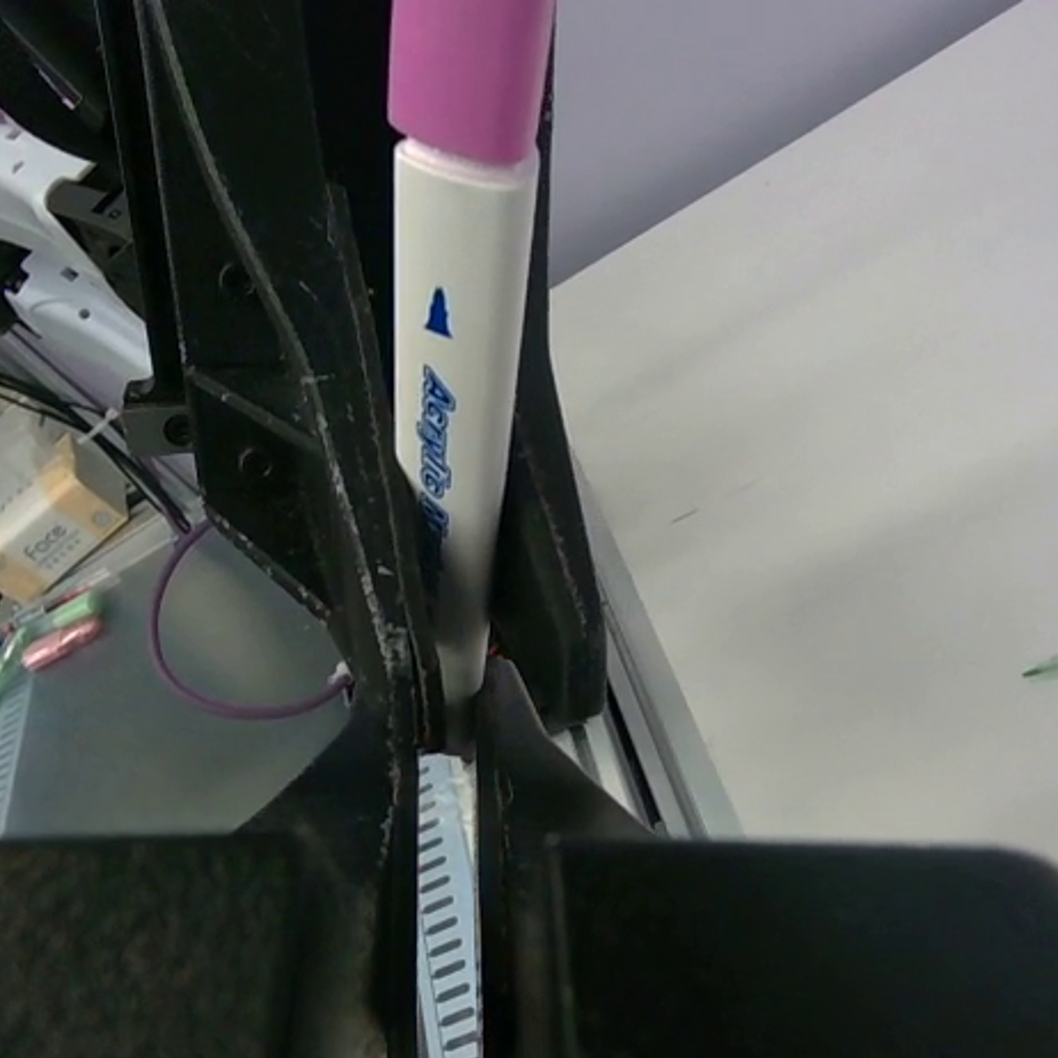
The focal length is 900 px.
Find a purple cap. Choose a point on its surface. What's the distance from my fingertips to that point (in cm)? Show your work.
Where the fingertips would meet: at (452, 676), depth: about 14.9 cm
Purple cap: at (466, 81), depth: about 7.4 cm
Forward = object depth - fingertip depth = 7.4 - 14.9 = -7.5 cm
Right of the fingertips: about 0.2 cm
Down from the fingertips: about -5.9 cm
Straight-line distance = sqrt(forward^2 + right^2 + down^2) = sqrt((-7.5)^2 + 0.2^2 + (-5.9)^2) = 9.5 cm
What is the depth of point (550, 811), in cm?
8.3
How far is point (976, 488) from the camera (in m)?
0.43
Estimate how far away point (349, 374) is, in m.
0.10
